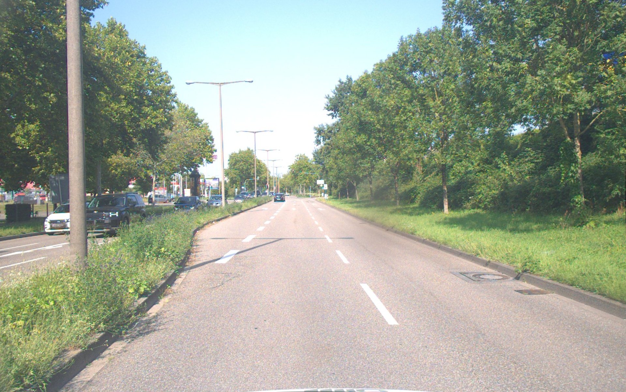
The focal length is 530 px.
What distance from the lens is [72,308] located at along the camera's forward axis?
5384 millimetres

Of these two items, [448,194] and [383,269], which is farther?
[448,194]

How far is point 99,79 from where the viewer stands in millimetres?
26177

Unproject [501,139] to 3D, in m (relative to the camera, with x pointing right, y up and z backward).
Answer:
(13.64, 3.72, -39.11)

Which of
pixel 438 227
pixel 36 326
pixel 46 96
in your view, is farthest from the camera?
pixel 46 96

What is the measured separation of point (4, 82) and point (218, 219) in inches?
540

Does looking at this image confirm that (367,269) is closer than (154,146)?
Yes

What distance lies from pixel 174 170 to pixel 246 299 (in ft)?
202

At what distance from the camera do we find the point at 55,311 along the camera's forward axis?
524cm

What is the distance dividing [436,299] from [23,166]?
39576 mm

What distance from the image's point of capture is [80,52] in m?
7.38

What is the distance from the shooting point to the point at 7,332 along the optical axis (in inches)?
165

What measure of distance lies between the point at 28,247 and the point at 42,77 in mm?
9424

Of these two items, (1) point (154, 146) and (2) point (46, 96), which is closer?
(2) point (46, 96)

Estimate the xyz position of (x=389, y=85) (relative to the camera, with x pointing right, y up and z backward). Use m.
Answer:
(4.10, 5.90, -30.36)

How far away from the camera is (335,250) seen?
15253 millimetres

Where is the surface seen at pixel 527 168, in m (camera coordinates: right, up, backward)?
(11.18, 1.26, -28.17)

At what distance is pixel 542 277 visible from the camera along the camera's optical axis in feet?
30.2

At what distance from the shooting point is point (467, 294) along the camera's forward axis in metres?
8.38

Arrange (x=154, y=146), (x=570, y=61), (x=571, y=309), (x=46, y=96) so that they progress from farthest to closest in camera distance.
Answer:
1. (x=154, y=146)
2. (x=46, y=96)
3. (x=570, y=61)
4. (x=571, y=309)

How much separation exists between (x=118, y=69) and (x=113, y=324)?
948 inches

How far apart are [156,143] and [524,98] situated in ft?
109

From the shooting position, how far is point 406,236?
2070 cm
